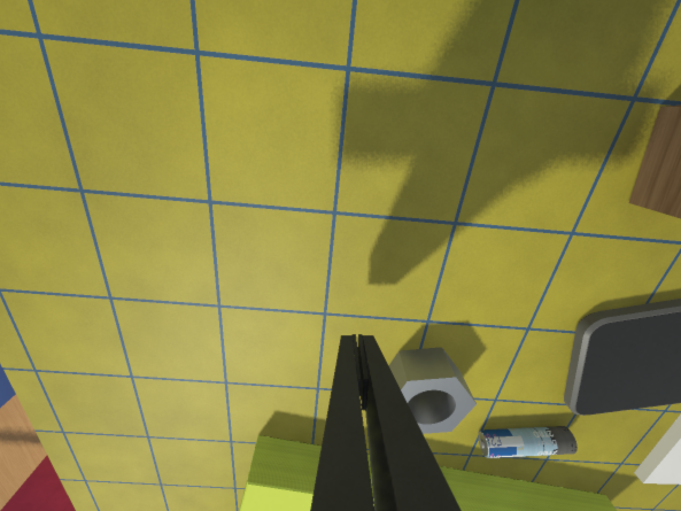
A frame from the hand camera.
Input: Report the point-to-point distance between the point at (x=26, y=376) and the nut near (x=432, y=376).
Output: Roughly 8.5 in
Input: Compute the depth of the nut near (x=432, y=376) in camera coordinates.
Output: Roughly 5.6 in
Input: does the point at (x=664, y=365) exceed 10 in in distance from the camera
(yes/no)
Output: No
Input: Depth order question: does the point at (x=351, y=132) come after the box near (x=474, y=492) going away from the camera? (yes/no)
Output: No
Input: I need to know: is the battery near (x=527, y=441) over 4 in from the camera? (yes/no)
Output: Yes
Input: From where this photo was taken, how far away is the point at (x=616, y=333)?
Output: Roughly 5.8 in
